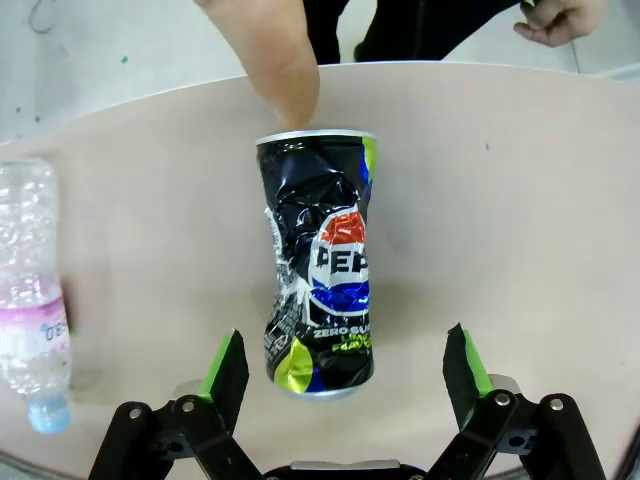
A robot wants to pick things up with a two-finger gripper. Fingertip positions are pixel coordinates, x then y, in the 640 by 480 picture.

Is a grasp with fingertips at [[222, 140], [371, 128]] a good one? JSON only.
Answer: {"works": false, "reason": "off_balance"}

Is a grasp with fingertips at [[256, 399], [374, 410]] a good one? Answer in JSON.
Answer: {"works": false, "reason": "misses"}

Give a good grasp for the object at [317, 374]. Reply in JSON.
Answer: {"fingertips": [[256, 260], [386, 259]]}

